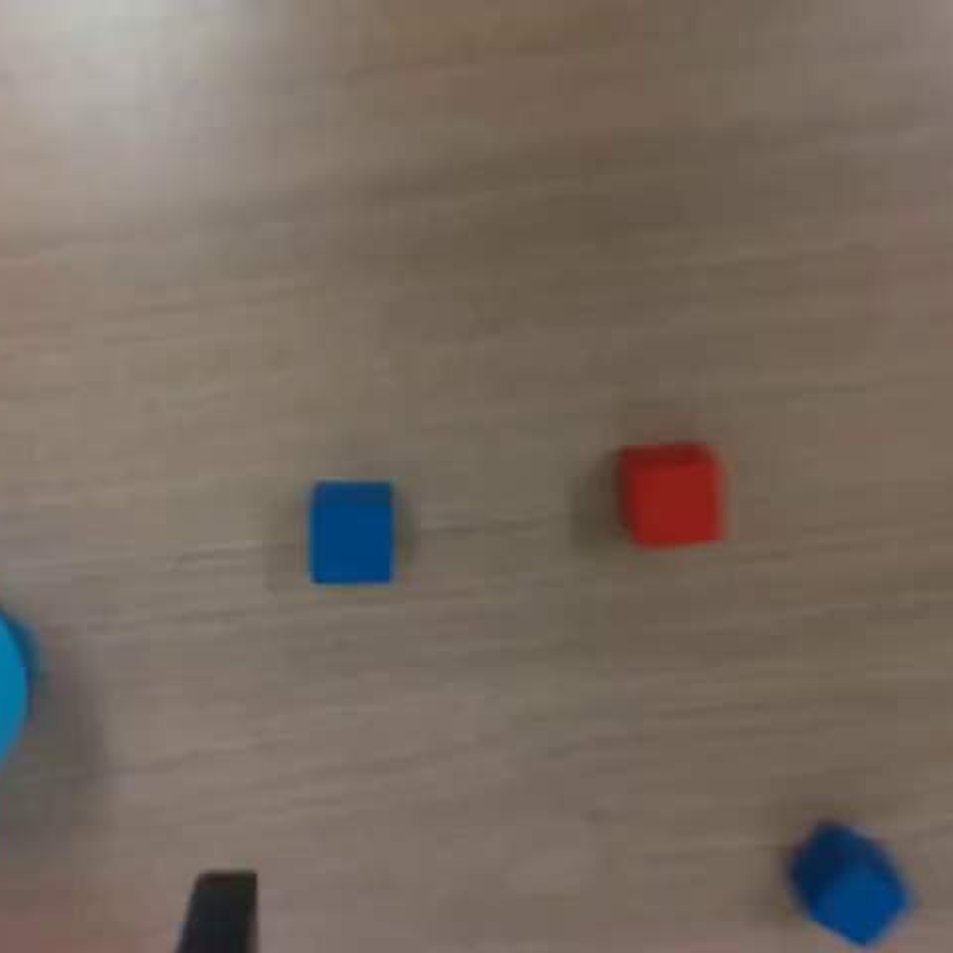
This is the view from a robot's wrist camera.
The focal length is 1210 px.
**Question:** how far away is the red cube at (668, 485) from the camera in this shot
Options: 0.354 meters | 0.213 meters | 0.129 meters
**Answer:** 0.354 meters

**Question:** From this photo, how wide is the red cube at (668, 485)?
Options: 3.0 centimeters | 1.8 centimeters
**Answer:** 3.0 centimeters

